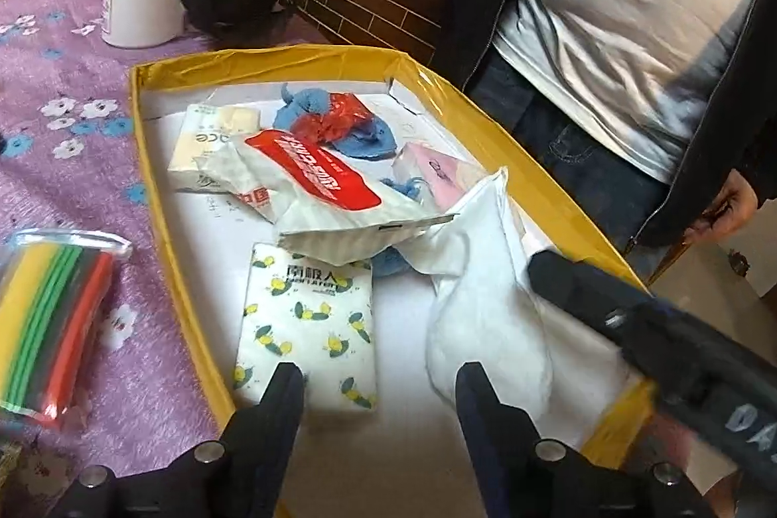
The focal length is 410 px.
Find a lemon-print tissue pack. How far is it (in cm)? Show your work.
Location: (309, 330)
Opposite edges: (242, 322), (374, 342)
Size in the image = √((374 - 242)² + (342 - 322)²) = 134 px
True size ≈ 5.2 cm
Distance from the camera = focal length · true size / size in the image = 410 · 5.2 / 134 = 15.9 cm
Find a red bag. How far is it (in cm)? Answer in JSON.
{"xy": [334, 122], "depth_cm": 24.4}
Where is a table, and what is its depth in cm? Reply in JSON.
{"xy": [49, 138], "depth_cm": 19.2}
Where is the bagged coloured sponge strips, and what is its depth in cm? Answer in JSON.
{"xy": [44, 330], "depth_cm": 11.7}
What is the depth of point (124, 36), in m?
0.278
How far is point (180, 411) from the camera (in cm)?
13.7
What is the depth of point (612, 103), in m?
0.361
